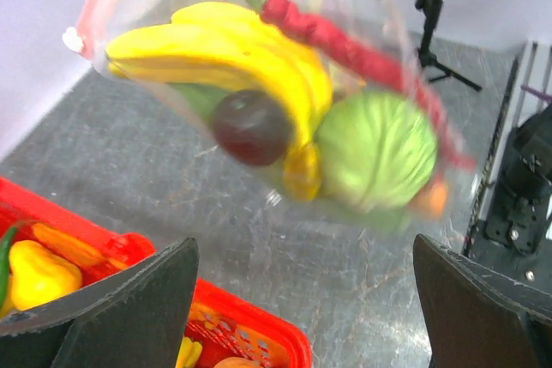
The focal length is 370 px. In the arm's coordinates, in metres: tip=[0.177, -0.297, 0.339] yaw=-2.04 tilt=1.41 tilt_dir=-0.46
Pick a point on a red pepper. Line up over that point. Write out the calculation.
Red pepper: at (291, 23)
Where the gripper would land: (325, 354)
Error right in the picture ≈ -0.012 m
Error up in the picture ≈ 0.192 m
Picture right, in the arm's axes = (cos(yaw), sin(yaw)) = (cos(-2.04), sin(-2.04)) = (-0.452, -0.892)
Picture up, in the arm's axes = (-sin(yaw), cos(yaw)) = (0.892, -0.452)
Move = error right * picture right + error up * picture up = -0.012 * (-0.452, -0.892) + 0.192 * (0.892, -0.452) = (0.177, -0.076) m
Target = tip + move = (0.177, -0.297) + (0.177, -0.076) = (0.354, -0.373) m
Distance to move = sqrt(0.177^2 + (-0.076)^2) = 0.193 m
Already lined up (within 0.02 m)? 0.193 >= 0.02, so no
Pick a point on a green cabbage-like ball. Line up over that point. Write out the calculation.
Green cabbage-like ball: at (375, 133)
Where the gripper would land: (325, 354)
Error right in the picture ≈ 0.048 m
Error up in the picture ≈ 0.125 m
Picture right, in the arm's axes = (cos(yaw), sin(yaw)) = (cos(-2.04), sin(-2.04)) = (-0.452, -0.892)
Picture up, in the arm's axes = (-sin(yaw), cos(yaw)) = (0.892, -0.452)
Move = error right * picture right + error up * picture up = 0.048 * (-0.452, -0.892) + 0.125 * (0.892, -0.452) = (0.090, -0.099) m
Target = tip + move = (0.177, -0.297) + (0.090, -0.099) = (0.267, -0.396) m
Distance to move = sqrt(0.090^2 + (-0.099)^2) = 0.134 m
Already lined up (within 0.02 m)? 0.134 >= 0.02, so no
